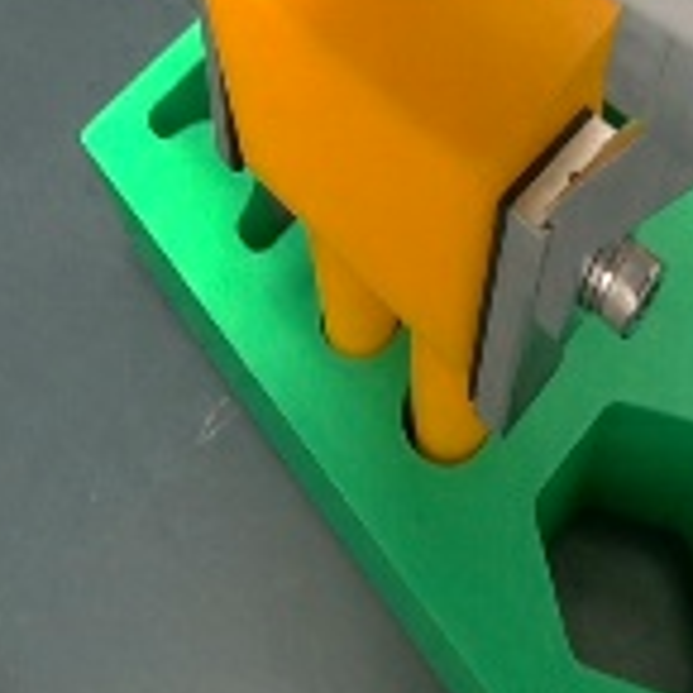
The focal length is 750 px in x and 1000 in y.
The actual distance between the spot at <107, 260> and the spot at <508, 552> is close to 7.1 inches.
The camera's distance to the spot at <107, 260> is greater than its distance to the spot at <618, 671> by 3.3 inches.
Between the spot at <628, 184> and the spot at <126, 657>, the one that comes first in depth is the spot at <628, 184>.
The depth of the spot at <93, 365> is 10.4 inches.
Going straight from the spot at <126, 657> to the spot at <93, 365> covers 3.2 inches.
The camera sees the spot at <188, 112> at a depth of 10.4 inches.
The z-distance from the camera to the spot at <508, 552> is 6.7 inches.
